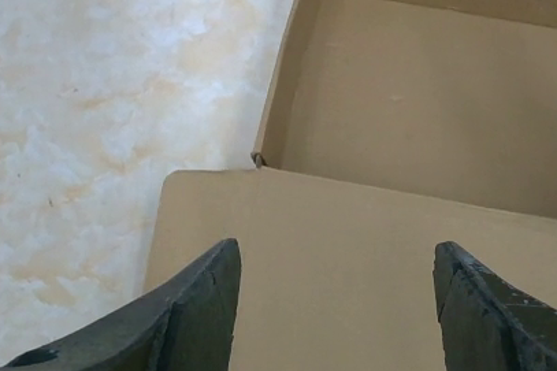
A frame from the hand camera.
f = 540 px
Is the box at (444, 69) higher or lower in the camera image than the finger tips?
In the camera image, the box at (444, 69) appears higher than the finger tips.
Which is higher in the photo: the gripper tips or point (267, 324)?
In the photo, the gripper tips appear higher than point (267, 324).
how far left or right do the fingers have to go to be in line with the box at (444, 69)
7.9 centimetres right, roughly.
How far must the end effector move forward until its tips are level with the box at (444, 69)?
26.2 centimetres from the fingertips.
